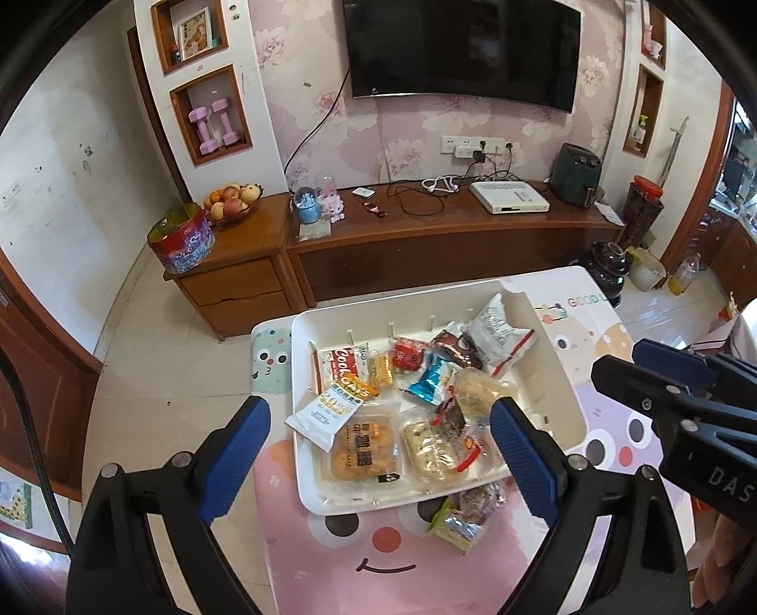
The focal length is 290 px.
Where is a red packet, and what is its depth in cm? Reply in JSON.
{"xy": [408, 355], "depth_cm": 37.9}
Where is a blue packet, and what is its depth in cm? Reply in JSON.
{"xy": [433, 381], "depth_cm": 35.6}
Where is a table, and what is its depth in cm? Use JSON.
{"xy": [379, 568], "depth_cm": 24.7}
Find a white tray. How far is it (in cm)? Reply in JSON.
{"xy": [303, 346], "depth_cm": 37.2}
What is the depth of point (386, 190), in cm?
126.5
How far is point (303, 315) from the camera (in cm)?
36.2
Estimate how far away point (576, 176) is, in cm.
105.3
